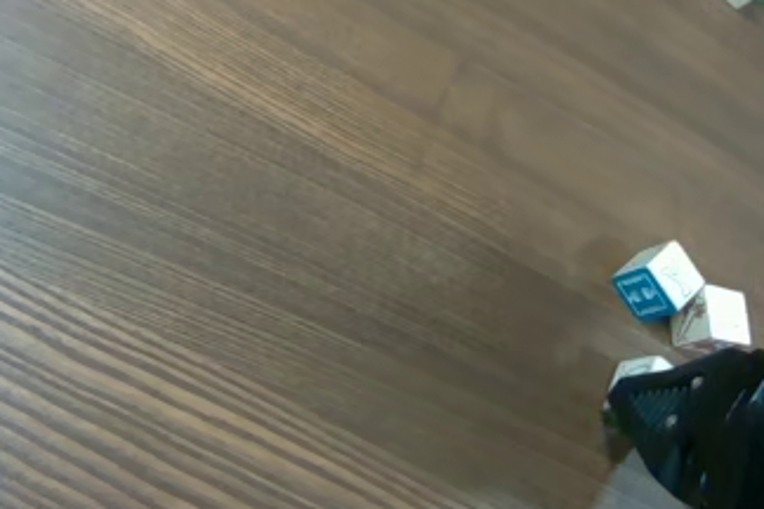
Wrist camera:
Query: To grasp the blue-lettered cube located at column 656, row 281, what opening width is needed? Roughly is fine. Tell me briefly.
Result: The true width of the blue-lettered cube located at column 656, row 281 is 4 cm.
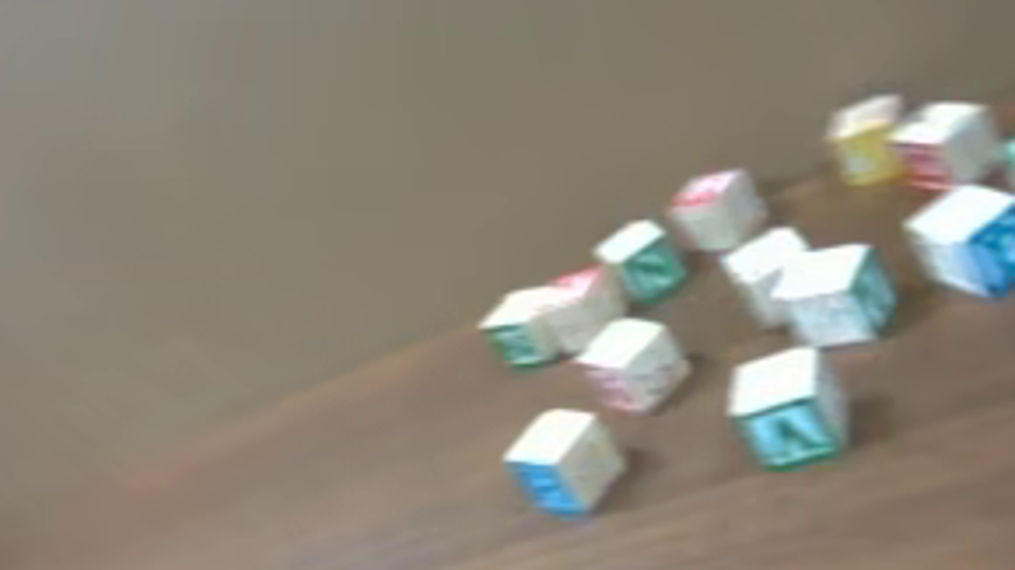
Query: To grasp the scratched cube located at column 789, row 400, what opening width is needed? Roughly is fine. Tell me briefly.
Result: The true width of the scratched cube located at column 789, row 400 is 4 cm.
